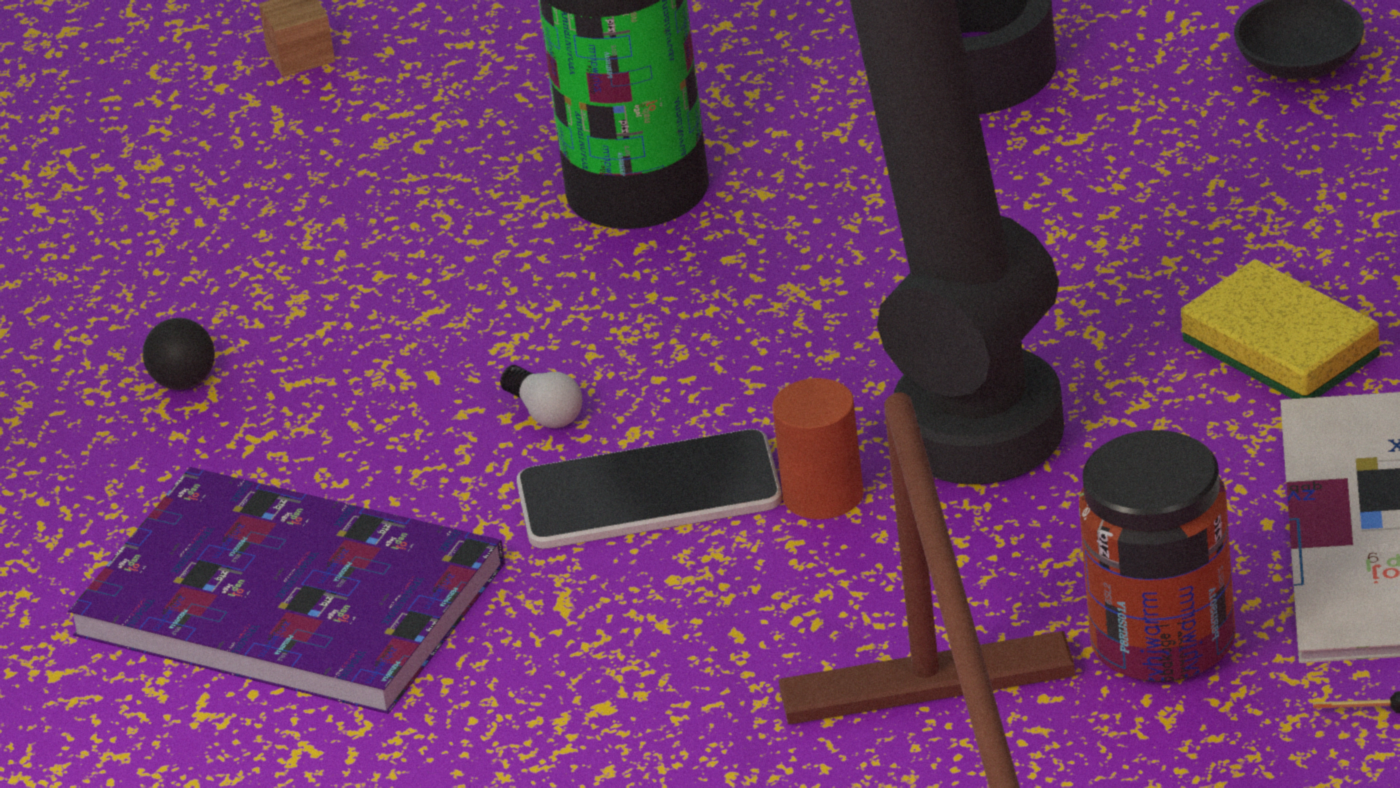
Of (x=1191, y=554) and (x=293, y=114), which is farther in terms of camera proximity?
(x=293, y=114)

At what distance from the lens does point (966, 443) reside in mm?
3763

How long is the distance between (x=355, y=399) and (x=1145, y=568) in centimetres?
56.2

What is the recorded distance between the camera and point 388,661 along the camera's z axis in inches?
144.95

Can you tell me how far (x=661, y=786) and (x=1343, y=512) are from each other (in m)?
0.424

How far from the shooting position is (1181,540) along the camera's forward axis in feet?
11.695

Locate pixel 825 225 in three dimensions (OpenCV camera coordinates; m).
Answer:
(0.076, -0.101, 3.999)

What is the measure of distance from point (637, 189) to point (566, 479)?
0.256 m

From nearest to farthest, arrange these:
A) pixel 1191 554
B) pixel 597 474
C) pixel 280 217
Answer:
pixel 1191 554, pixel 597 474, pixel 280 217

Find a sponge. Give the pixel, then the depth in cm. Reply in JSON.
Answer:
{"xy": [1280, 331], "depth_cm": 382.9}

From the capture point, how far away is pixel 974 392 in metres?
3.765

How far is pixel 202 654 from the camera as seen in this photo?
12.199 ft

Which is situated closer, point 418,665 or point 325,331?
point 418,665

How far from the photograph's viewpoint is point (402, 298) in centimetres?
398.3

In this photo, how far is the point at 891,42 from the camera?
3635 millimetres

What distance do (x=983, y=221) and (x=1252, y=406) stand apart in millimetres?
218

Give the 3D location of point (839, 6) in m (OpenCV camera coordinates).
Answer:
(0.088, -0.244, 4.185)

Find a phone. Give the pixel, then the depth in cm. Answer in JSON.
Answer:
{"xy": [648, 488], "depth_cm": 379.8}

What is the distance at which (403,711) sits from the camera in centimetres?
367.5
